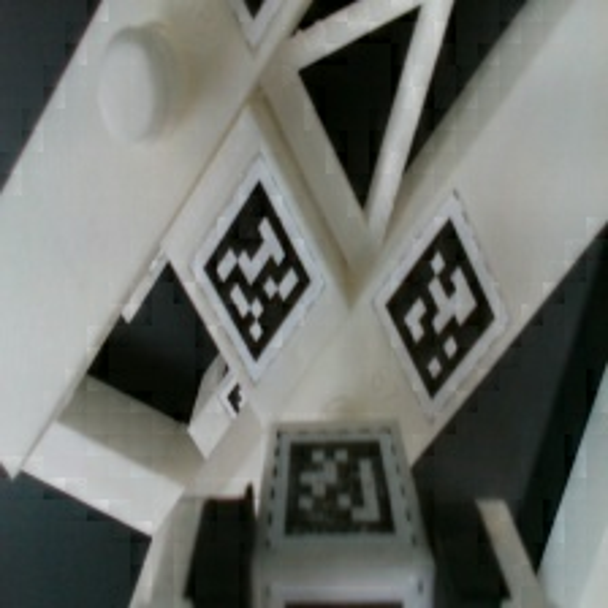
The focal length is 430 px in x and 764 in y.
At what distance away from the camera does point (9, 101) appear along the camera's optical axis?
202 millimetres

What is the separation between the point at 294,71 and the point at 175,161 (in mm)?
34

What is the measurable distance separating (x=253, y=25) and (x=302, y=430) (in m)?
0.055

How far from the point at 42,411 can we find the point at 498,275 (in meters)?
0.127

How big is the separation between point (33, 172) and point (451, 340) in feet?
0.364

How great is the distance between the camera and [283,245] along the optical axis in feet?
0.369

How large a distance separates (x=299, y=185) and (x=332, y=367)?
0.096 ft

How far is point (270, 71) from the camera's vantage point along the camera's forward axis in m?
0.112

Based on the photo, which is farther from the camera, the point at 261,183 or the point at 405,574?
the point at 261,183

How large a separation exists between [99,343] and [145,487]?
9.2 centimetres

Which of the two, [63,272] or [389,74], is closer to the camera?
[63,272]

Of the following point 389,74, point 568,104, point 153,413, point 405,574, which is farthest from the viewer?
point 153,413

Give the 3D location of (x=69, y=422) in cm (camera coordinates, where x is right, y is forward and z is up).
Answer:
(-11.3, 20.4, -3.3)

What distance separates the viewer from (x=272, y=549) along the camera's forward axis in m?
0.074

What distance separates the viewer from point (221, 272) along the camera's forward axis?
0.114 metres

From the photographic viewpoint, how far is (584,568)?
0.214 meters

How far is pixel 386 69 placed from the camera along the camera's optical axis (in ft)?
0.641

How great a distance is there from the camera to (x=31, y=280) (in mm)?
114

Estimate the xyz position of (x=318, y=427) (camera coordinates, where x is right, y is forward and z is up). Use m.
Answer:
(0.002, 0.094, -0.016)

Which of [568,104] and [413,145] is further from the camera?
[413,145]

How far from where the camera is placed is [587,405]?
0.224 meters

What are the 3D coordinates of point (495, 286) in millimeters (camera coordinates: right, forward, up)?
(49, 113, 2)

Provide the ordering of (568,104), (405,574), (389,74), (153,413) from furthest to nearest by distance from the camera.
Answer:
1. (153,413)
2. (389,74)
3. (568,104)
4. (405,574)
